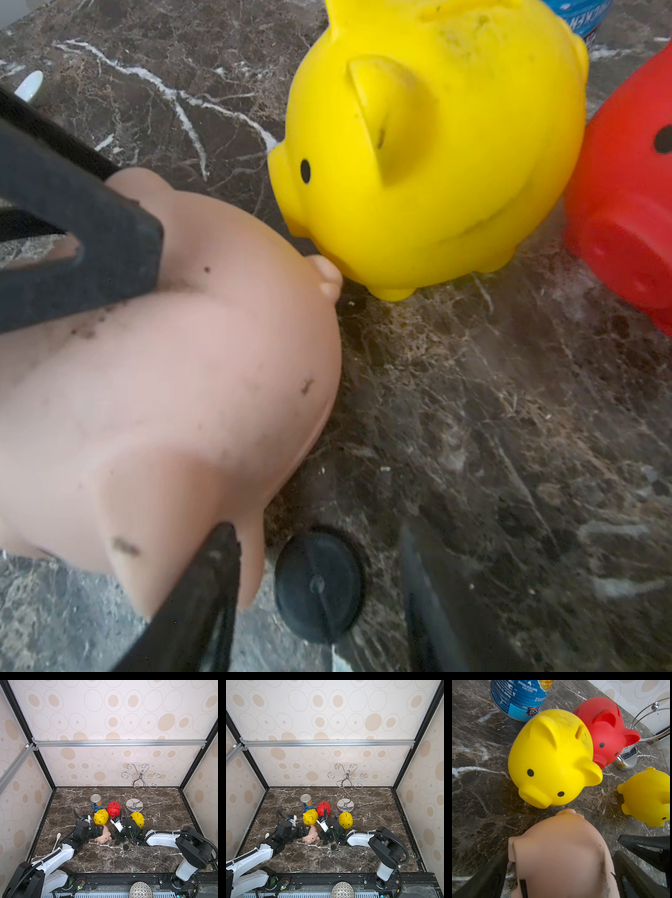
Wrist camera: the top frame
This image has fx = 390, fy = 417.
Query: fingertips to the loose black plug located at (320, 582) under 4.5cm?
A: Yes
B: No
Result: B
